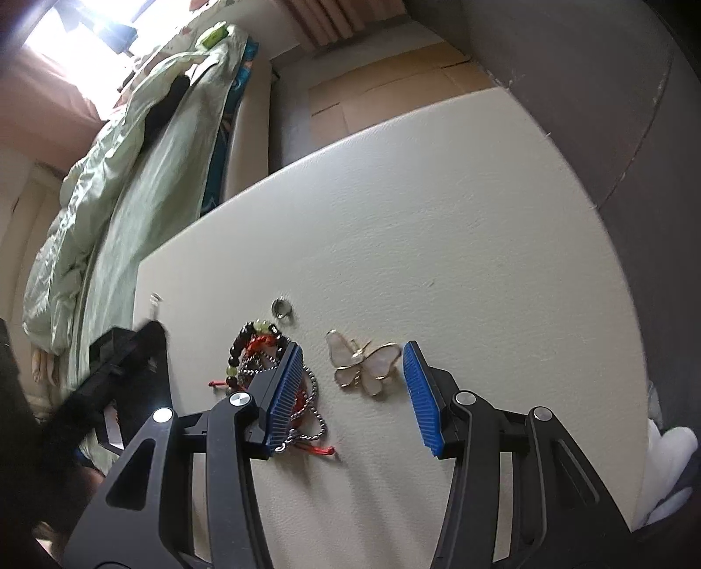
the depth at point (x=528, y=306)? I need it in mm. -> 108
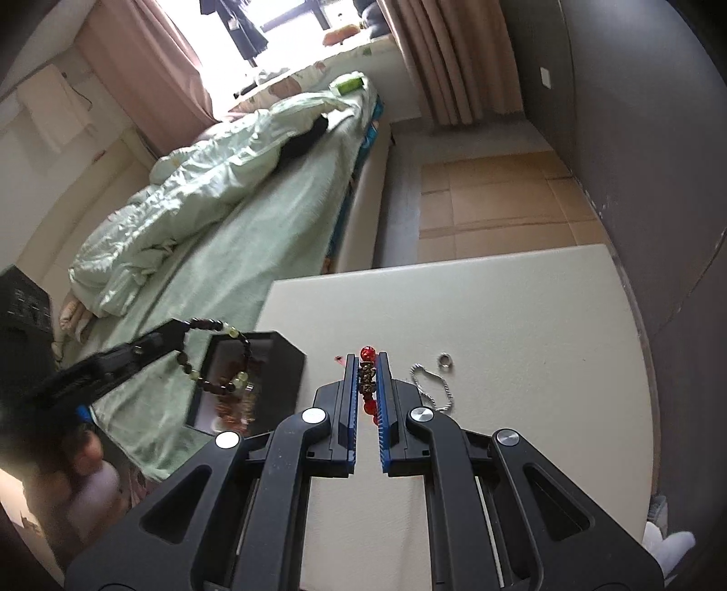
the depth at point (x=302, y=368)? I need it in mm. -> 289
